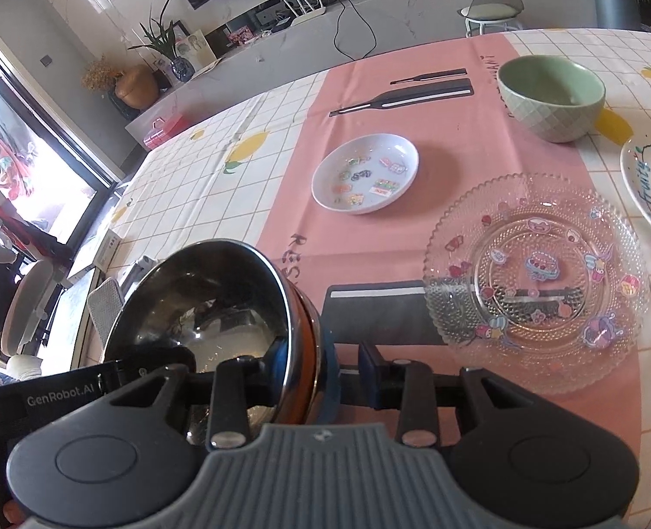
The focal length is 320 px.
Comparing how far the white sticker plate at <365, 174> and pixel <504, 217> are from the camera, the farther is the white sticker plate at <365, 174>.
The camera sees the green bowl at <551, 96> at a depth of 213 millimetres.
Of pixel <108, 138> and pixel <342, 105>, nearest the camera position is pixel <342, 105>.
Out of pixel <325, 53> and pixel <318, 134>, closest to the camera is pixel <318, 134>.
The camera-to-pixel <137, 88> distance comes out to 1754 millimetres.
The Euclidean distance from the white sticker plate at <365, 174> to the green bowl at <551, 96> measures 198 millimetres.
